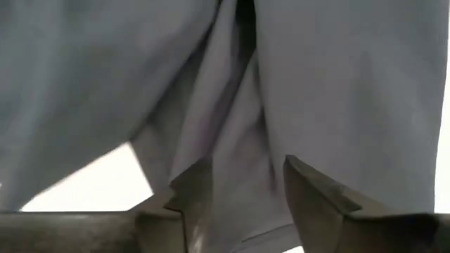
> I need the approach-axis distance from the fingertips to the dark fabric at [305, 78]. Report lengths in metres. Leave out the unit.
0.052
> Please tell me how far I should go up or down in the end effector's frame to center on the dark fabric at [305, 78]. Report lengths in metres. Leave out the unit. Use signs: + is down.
-0.034
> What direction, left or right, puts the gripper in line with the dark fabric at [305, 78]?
right
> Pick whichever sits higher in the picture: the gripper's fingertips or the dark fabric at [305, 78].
the dark fabric at [305, 78]
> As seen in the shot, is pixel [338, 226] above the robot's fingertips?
no
